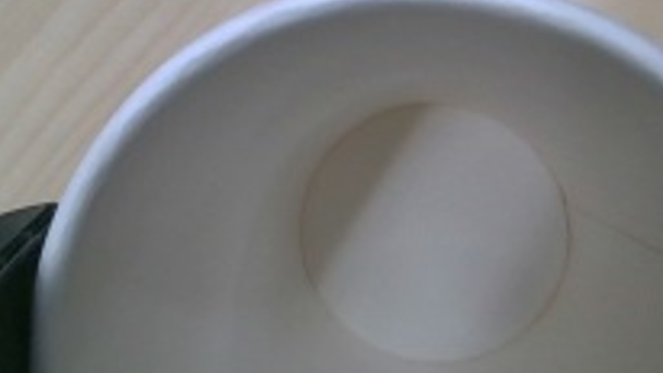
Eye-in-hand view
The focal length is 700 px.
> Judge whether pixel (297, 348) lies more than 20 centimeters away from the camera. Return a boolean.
False
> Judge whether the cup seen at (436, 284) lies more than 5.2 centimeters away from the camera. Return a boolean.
True
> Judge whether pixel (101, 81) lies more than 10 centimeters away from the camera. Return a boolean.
True
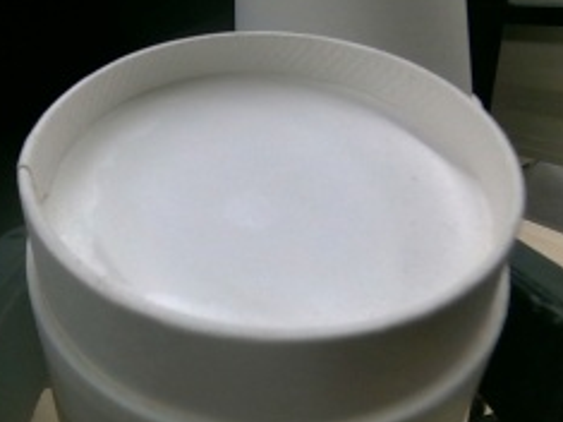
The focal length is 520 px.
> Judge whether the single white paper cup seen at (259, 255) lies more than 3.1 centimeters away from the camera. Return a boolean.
True
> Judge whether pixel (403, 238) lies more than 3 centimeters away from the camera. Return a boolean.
True
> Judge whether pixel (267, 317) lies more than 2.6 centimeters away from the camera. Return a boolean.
True
